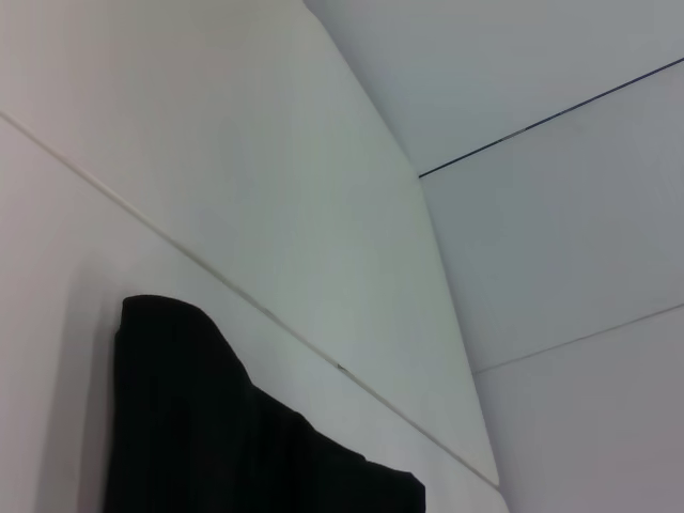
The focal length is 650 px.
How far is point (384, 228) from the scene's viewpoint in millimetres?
837

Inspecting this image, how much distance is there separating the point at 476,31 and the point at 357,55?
0.606 ft

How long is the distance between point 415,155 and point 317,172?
1.791ft

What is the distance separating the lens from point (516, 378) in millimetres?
983

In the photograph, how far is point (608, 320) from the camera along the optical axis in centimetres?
95.7

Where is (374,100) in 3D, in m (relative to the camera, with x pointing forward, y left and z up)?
(1.086, -0.067, 0.267)

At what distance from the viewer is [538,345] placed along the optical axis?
98.9 centimetres

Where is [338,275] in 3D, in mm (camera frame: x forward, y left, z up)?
(613, -4, -14)

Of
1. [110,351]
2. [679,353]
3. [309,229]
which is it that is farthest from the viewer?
[679,353]

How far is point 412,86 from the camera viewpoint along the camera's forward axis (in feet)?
3.516

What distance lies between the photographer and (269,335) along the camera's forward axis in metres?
0.442

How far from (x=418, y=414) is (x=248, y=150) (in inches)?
13.01

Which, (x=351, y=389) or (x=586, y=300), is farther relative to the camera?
(x=586, y=300)

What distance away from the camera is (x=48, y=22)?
34.8 centimetres

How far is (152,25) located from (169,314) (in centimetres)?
23.7

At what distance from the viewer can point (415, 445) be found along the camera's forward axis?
63.5cm

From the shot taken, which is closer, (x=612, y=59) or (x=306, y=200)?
(x=306, y=200)
